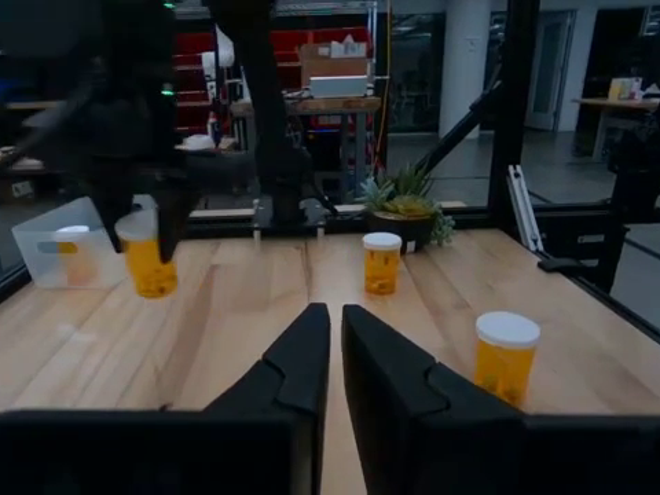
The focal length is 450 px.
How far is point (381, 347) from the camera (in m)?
0.08
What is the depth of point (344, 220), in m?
0.76
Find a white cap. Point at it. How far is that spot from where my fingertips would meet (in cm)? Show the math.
Where the fingertips would meet: pixel (343, 328), depth ~ 11.0 cm
White cap: pixel (508, 330), depth ~ 33.7 cm
Ahead = object depth - fingertip depth = 33.7 - 11.0 = 22.7 cm
Right of the fingertips ~ 14.7 cm
Down from the fingertips ~ 4.2 cm
Straight-line distance = sqrt(ahead**2 + right**2 + down**2) = sqrt(22.7**2 + 14.7**2 + 4.2**2) = 27.4 cm
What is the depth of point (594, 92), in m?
4.58
